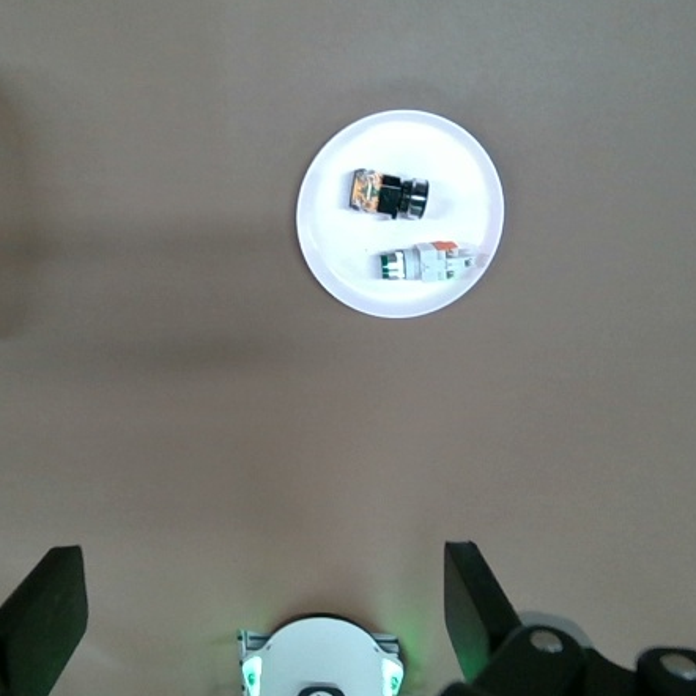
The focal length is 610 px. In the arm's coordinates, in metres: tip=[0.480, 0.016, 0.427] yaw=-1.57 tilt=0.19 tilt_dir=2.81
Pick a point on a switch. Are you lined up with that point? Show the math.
Switch: at (385, 194)
Where the gripper would land: (315, 265)
Offset right in the picture ≈ 0.060 m
Offset up in the picture ≈ 0.066 m
Picture right, in the arm's axes = (cos(yaw), sin(yaw)) = (cos(-1.57), sin(-1.57)) = (0.001, -1.000)
Picture up, in the arm's axes = (-sin(yaw), cos(yaw)) = (1.000, 0.001)
Move = offset right * picture right + offset up * picture up = 0.060 * (0.001, -1.000) + 0.066 * (1.000, 0.001) = (0.066, -0.060) m
Target = tip + move = (0.480, 0.016) + (0.066, -0.060) = (0.546, -0.044) m
Length of the move = sqrt(0.066^2 + (-0.060)^2) = 0.089 m
Lined up (within 0.02 m)? 0.089 >= 0.02, so no
